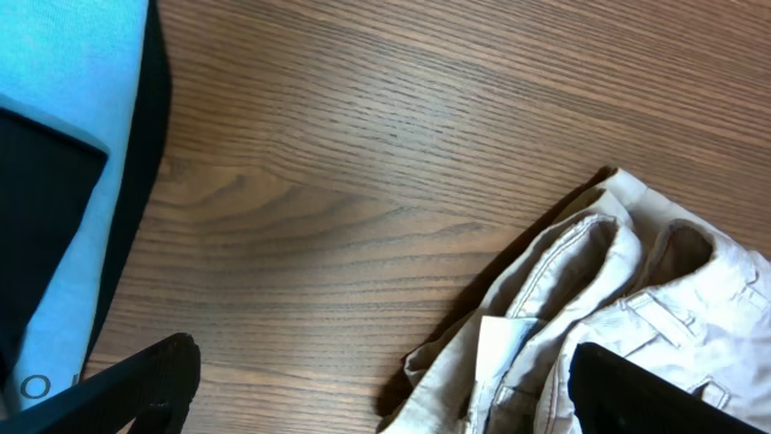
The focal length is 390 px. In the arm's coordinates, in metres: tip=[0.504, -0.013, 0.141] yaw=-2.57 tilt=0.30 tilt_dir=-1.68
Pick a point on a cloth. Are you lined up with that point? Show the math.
Cloth: pixel (70, 53)
Going straight down, the gripper lands at: (338, 220)
Error right in the picture ≈ -0.120 m
Error up in the picture ≈ 0.085 m
Picture right, in the arm's axes = (cos(yaw), sin(yaw)) = (cos(-2.57), sin(-2.57)) = (-0.841, -0.541)
Picture up, in the arm's axes = (-sin(yaw), cos(yaw)) = (0.541, -0.841)
Move = error right * picture right + error up * picture up = -0.120 * (-0.841, -0.541) + 0.085 * (0.541, -0.841) = (0.147, -0.007) m
Target = tip + move = (0.504, -0.013) + (0.147, -0.007) = (0.651, -0.020) m
Length of the move = sqrt(0.147^2 + (-0.007)^2) = 0.147 m
Lined up (within 0.02 m)? 0.147 >= 0.02, so no
